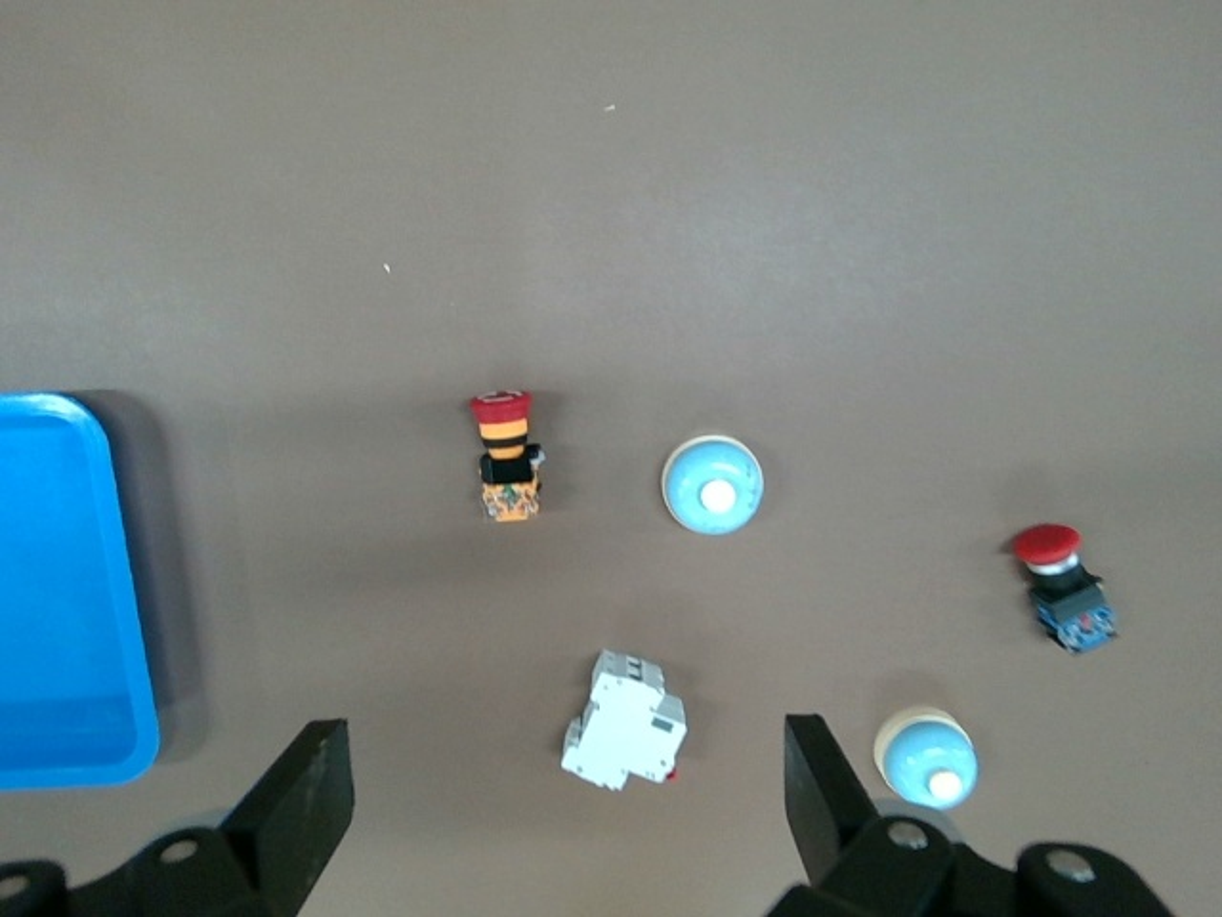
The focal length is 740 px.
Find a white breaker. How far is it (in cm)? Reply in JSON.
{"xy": [625, 723], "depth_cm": 47.6}
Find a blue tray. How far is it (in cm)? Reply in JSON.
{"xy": [119, 574], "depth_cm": 46.3}
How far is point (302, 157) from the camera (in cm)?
44.6
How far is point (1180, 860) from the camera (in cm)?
52.7
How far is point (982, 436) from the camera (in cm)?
47.3
